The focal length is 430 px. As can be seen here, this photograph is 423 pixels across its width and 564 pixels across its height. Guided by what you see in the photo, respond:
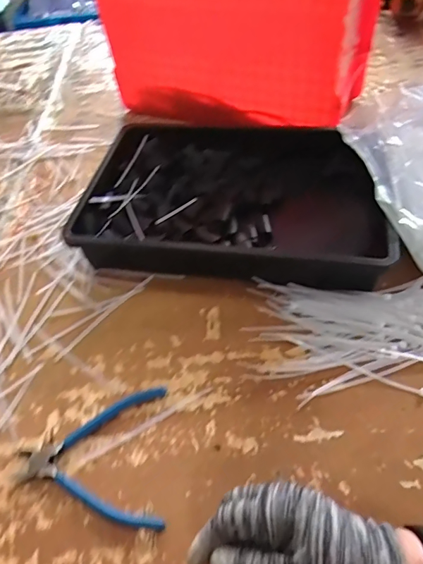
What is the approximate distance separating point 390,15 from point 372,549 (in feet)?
3.264

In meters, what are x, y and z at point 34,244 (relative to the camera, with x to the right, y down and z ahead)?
(-0.237, -0.051, 0.579)

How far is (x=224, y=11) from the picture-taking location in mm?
590

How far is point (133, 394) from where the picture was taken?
0.433 metres

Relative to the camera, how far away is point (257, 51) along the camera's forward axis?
1.996 feet

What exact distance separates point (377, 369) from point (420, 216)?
169mm

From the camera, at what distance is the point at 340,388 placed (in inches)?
16.16

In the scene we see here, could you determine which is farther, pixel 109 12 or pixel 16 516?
pixel 109 12

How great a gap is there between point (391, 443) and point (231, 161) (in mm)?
406

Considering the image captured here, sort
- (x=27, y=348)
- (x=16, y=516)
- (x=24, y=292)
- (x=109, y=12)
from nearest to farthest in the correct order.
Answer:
(x=16, y=516) → (x=27, y=348) → (x=24, y=292) → (x=109, y=12)

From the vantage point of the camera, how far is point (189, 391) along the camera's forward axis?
42.9 cm

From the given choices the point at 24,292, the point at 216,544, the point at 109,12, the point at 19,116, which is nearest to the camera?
the point at 216,544

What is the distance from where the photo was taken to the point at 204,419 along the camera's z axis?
408 millimetres

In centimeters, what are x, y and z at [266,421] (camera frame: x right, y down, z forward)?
(5.2, 13.0, 40.2)

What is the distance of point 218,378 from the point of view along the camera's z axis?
434mm

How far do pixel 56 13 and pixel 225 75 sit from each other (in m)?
2.157

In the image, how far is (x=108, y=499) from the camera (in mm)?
369

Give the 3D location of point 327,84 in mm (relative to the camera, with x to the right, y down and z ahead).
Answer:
(158, -269, 589)

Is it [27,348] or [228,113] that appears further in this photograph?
[228,113]

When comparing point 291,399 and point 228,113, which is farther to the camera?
point 228,113

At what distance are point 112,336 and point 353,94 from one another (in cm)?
55.2

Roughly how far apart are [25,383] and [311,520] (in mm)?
313

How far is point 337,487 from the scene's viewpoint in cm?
36.2
